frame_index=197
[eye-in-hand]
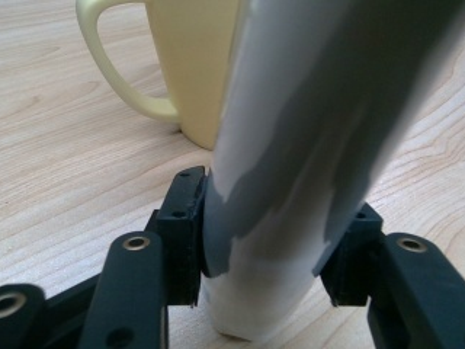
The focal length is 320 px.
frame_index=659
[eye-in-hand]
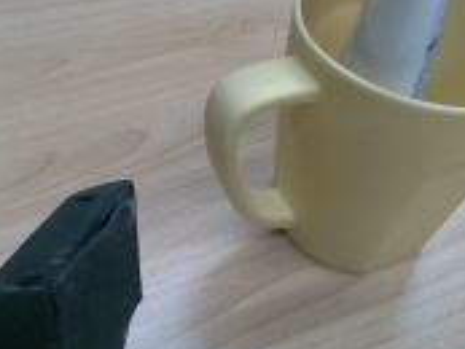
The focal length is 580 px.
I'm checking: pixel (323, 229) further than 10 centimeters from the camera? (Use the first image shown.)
No
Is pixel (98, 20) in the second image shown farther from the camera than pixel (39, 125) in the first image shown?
Yes
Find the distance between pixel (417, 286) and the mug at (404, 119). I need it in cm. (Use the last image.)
10.2 centimeters
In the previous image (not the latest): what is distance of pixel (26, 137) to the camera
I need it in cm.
19.4 centimeters
